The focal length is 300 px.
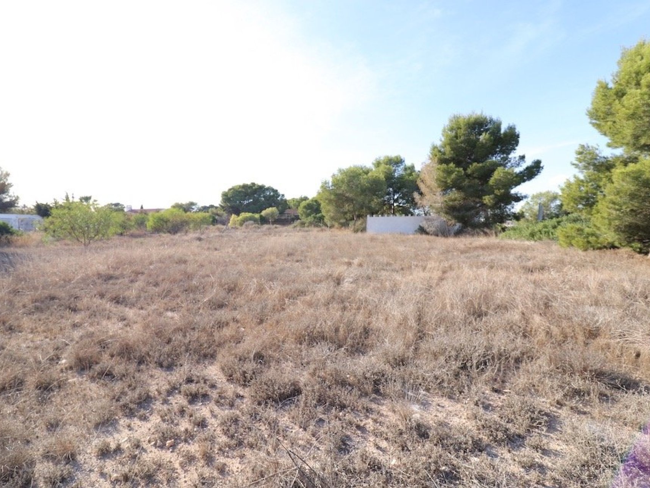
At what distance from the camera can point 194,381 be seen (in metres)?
2.54

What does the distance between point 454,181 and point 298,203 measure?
3472 cm

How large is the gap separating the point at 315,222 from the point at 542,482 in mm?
31116

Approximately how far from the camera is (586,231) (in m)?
9.19

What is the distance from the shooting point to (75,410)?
2096 millimetres

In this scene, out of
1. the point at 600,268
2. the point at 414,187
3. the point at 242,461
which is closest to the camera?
the point at 242,461

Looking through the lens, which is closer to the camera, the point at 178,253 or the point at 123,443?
the point at 123,443

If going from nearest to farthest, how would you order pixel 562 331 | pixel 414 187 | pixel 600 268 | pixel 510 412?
pixel 510 412
pixel 562 331
pixel 600 268
pixel 414 187

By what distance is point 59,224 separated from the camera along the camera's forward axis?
1242cm

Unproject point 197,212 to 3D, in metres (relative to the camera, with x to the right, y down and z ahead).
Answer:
(-11.98, -2.90, 27.62)

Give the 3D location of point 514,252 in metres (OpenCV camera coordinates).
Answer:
(5.75, 0.25, 9.38)

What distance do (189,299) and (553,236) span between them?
16.5 m

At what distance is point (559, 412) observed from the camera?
6.84 ft

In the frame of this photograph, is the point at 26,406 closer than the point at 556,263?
Yes

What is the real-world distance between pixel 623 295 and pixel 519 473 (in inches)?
150

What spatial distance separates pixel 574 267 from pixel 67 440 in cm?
785

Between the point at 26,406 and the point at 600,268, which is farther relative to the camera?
the point at 600,268

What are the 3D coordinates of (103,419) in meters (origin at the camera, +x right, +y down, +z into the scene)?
(-1.52, 1.20, 2.01)

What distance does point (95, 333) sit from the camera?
11.2ft

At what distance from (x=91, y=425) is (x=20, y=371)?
3.94 feet

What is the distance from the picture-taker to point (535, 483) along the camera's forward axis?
1550 mm

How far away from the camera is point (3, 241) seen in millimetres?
14169

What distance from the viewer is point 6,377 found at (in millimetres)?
2407
